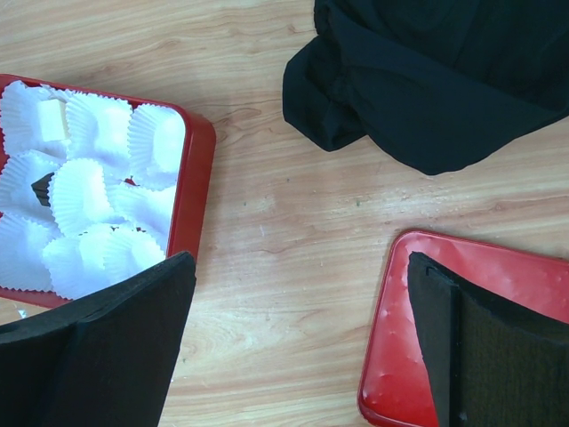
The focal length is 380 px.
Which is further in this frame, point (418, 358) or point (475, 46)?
point (418, 358)

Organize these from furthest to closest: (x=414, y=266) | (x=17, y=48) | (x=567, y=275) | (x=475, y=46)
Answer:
(x=17, y=48) > (x=567, y=275) > (x=475, y=46) > (x=414, y=266)

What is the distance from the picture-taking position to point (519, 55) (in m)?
0.27

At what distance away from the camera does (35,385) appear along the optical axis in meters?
0.07

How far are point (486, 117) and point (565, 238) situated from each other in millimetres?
146

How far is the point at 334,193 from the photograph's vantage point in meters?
0.34

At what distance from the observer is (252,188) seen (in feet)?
1.17

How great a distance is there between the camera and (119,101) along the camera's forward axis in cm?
33.8

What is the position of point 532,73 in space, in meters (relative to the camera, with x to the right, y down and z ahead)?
(0.185, -0.105, 0.268)

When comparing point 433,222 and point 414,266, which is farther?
point 433,222

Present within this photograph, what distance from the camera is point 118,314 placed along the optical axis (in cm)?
9.4

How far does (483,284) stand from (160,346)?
0.987 feet

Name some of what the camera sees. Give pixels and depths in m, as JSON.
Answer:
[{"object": "worktop", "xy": [298, 223], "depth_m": 0.352}]

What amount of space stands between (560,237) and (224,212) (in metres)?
0.30

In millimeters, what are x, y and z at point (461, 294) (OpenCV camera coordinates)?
(46, 21, 94)

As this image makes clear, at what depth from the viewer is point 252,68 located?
34.6 centimetres

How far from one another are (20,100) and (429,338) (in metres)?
0.39

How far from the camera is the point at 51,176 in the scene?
37.3 cm
